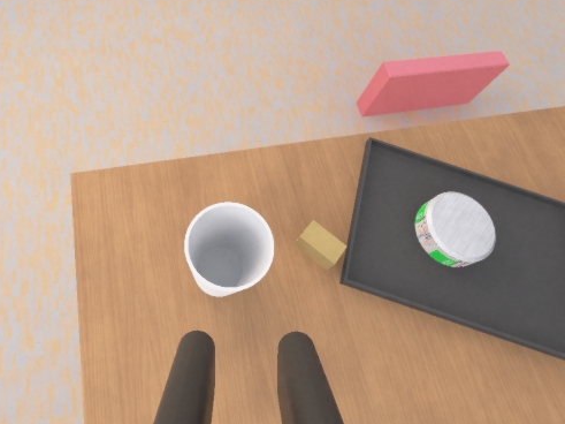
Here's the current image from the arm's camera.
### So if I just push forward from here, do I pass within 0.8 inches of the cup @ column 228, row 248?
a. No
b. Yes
a

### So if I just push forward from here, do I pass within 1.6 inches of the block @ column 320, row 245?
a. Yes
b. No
b

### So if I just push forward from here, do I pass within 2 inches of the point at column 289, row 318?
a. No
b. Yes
a

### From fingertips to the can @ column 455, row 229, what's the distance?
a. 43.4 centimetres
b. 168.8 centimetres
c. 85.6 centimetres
a

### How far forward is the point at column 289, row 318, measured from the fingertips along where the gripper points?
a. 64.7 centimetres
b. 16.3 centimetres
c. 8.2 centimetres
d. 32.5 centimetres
d

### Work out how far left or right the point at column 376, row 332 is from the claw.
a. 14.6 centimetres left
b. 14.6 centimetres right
b

